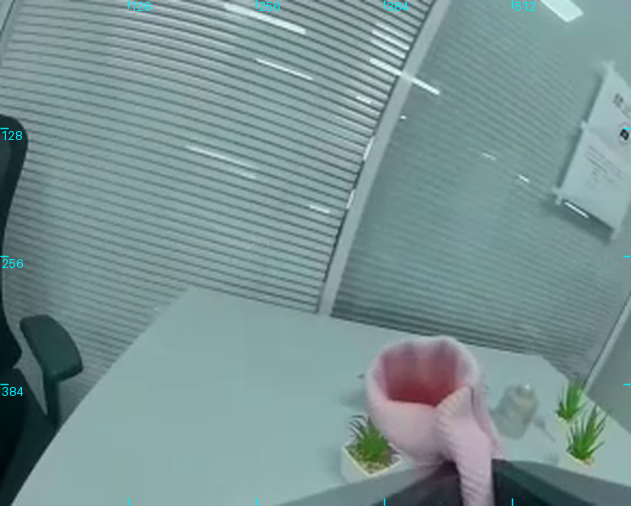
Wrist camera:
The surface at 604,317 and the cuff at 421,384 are 1273 millimeters apart.
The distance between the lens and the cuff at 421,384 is 112 millimeters.
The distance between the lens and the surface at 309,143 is 783 millimeters.
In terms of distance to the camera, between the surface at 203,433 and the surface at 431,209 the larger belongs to the surface at 431,209.
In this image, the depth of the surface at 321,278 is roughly 852 millimeters.
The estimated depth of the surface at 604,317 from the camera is 866 millimeters.
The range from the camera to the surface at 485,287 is 851 millimeters.
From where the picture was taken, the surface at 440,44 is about 718 millimeters away.
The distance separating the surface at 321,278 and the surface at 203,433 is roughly 522 millimeters.
